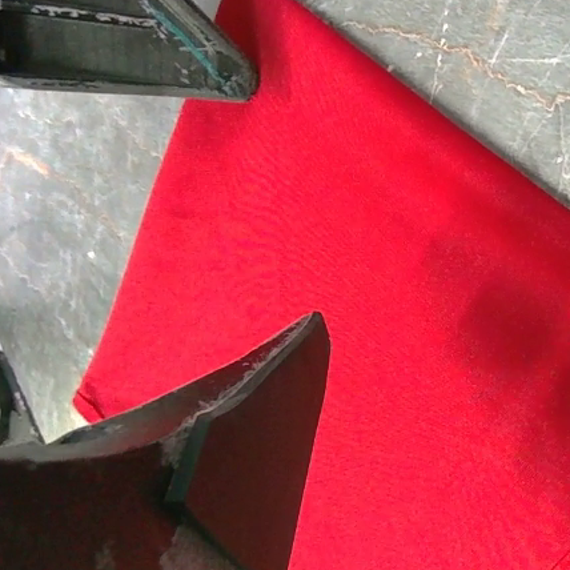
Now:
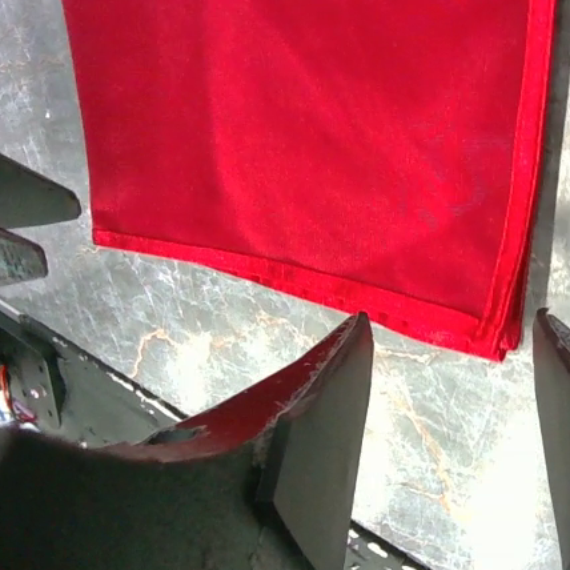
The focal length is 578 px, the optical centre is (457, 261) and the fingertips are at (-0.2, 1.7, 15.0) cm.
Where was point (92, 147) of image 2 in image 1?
[114, 327]
